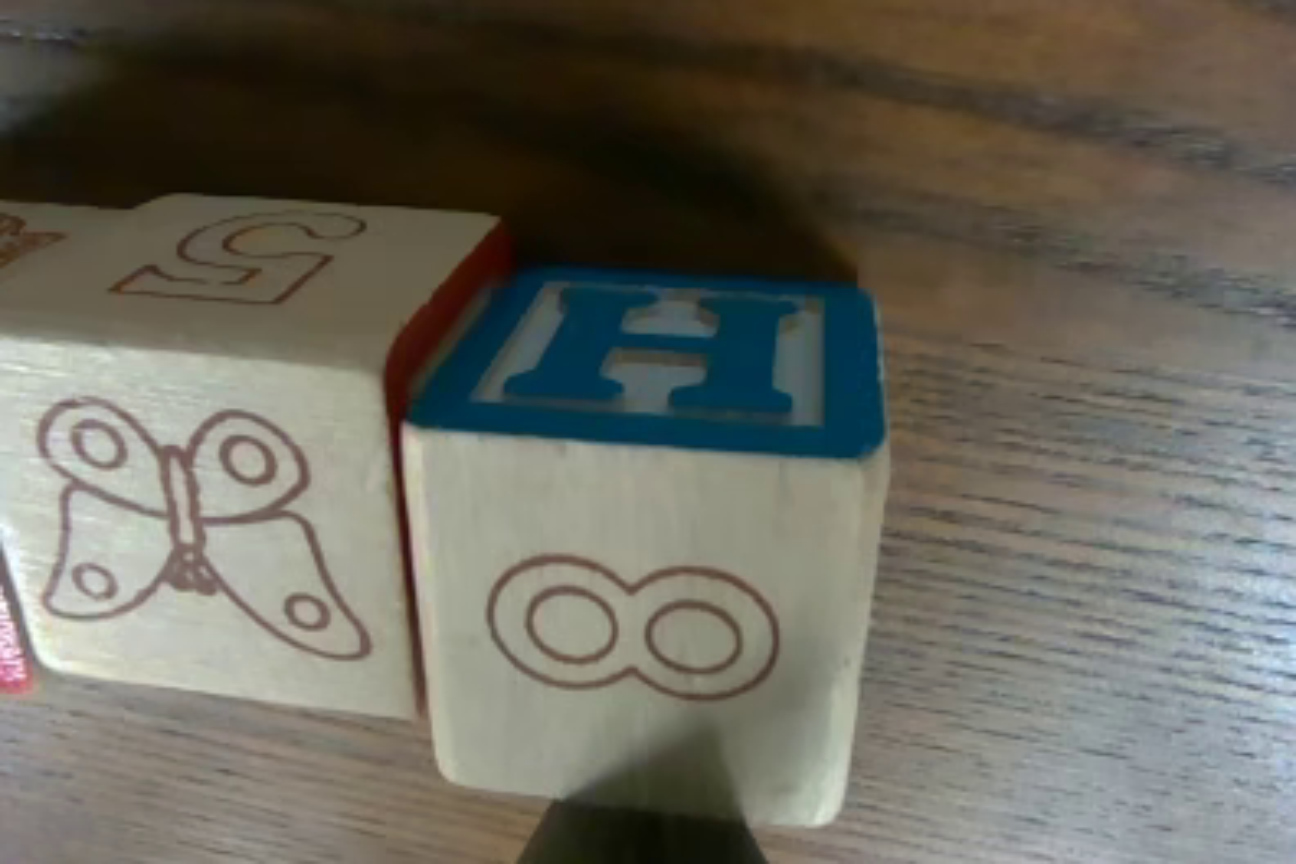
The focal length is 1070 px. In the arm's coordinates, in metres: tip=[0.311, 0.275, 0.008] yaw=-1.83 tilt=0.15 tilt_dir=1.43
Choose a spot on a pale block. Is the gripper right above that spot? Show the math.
Pale block: pixel (184, 384)
Going straight down, the gripper lands at: (661, 671)
Error right in the picture ≈ -0.026 m
Error up in the picture ≈ 0.045 m
Picture right, in the arm's axes = (cos(yaw), sin(yaw)) = (cos(-1.83), sin(-1.83)) = (-0.256, -0.967)
Picture up, in the arm's axes = (-sin(yaw), cos(yaw)) = (0.967, -0.256)
Move = error right × picture right + error up × picture up = -0.026 × (-0.256, -0.967) + 0.045 × (0.967, -0.256) = (0.050, 0.014) m
Goal = tip + move = (0.311, 0.275) + (0.050, 0.014) = (0.361, 0.289) m
Distance to move = √(0.050² + 0.014²) = 0.052 m
Lined up (within 0.02 m)? 0.052 ≥ 0.02, so no
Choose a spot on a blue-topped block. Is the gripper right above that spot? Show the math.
Blue-topped block: pixel (636, 358)
Going straight down, the gripper lands at: (661, 671)
Error right in the picture ≈ 0.001 m
Error up in the picture ≈ 0.044 m
Picture right, in the arm's axes = (cos(yaw), sin(yaw)) = (cos(-1.83), sin(-1.83)) = (-0.256, -0.967)
Picture up, in the arm's axes = (-sin(yaw), cos(yaw)) = (0.967, -0.256)
Move = error right × picture right + error up × picture up = 0.001 × (-0.256, -0.967) + 0.044 × (0.967, -0.256) = (0.042, -0.012) m
Goal = tip + move = (0.311, 0.275) + (0.042, -0.012) = (0.353, 0.263) m
Distance to move = √(0.042² + (-0.012)²) = 0.044 m
Lined up (within 0.02 m)? 0.044 ≥ 0.02, so no
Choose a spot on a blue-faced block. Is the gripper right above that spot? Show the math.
Blue-faced block: pixel (643, 436)
Going straight down, the gripper lands at: (661, 671)
Error right in the picture ≈ 0.002 m
Error up in the picture ≈ 0.043 m
Picture right, in the arm's axes = (cos(yaw), sin(yaw)) = (cos(-1.83), sin(-1.83)) = (-0.256, -0.967)
Picture up, in the arm's axes = (-sin(yaw), cos(yaw)) = (0.967, -0.256)
Move = error right × picture right + error up × picture up = 0.002 × (-0.256, -0.967) + 0.043 × (0.967, -0.256) = (0.041, -0.013) m
Goal = tip + move = (0.311, 0.275) + (0.041, -0.013) = (0.352, 0.262) m
Distance to move = √(0.041² + (-0.013)²) = 0.043 m
Lined up (within 0.02 m)? 0.043 ≥ 0.02, so no
